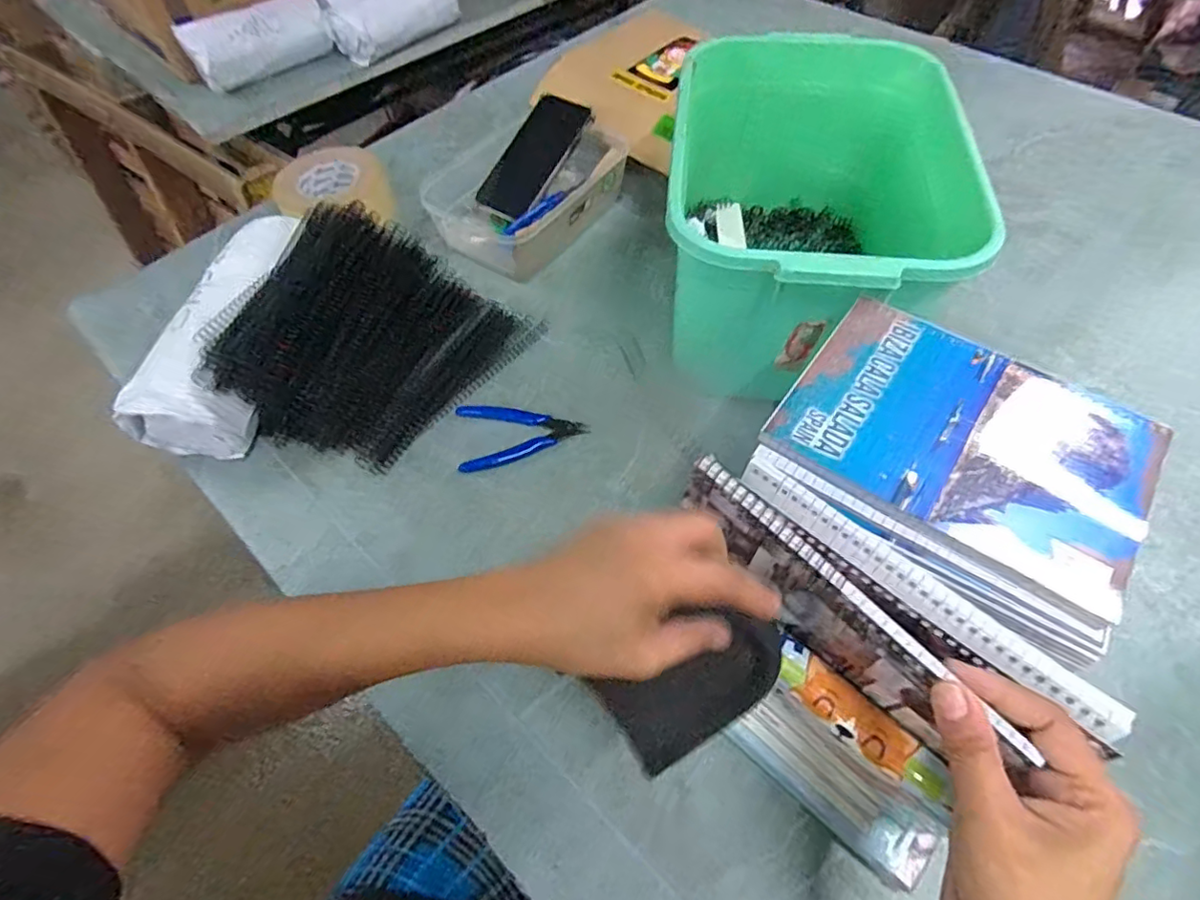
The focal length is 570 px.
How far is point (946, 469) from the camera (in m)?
0.340
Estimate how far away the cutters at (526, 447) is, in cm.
54.7
